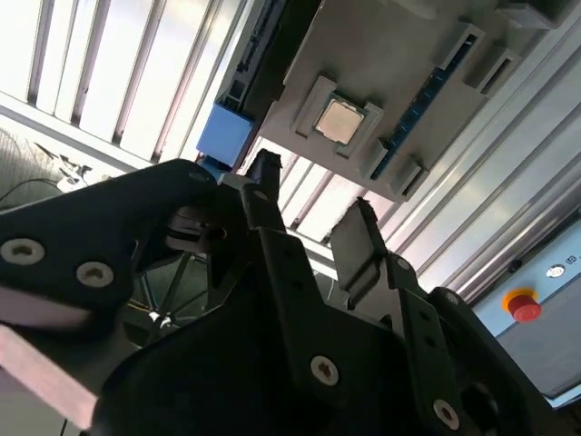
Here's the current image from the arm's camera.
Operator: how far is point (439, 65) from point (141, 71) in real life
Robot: approximately 25.3 cm
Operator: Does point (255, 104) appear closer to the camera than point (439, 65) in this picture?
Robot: yes
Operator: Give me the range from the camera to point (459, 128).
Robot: approximately 33.3 cm
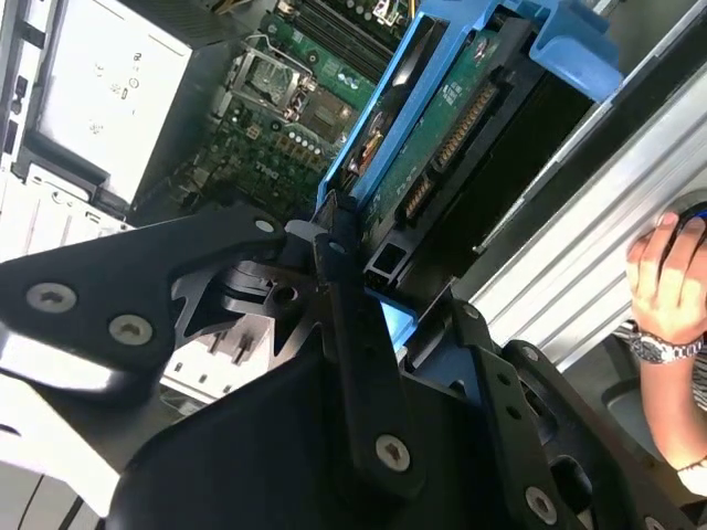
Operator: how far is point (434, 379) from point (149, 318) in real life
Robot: approximately 7.1 cm
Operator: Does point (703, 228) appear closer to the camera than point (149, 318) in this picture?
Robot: no
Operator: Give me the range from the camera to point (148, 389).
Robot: approximately 6.7 cm
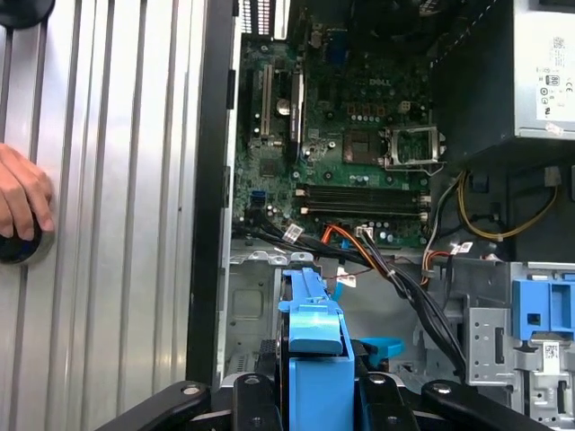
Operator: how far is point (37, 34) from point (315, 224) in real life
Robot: approximately 41.9 cm
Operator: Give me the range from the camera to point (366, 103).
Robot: approximately 43.5 cm
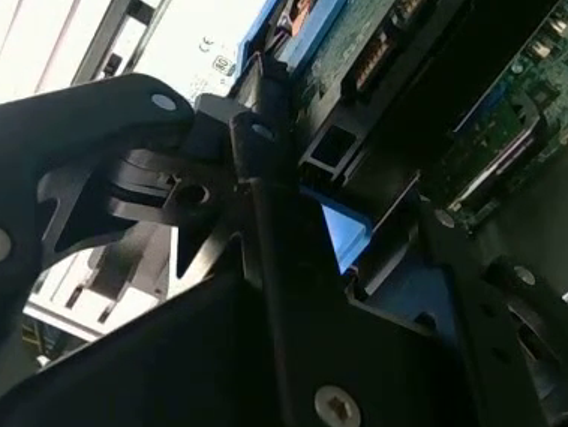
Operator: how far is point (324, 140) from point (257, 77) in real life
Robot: approximately 3.6 cm
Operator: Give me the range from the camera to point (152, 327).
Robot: approximately 7.3 cm
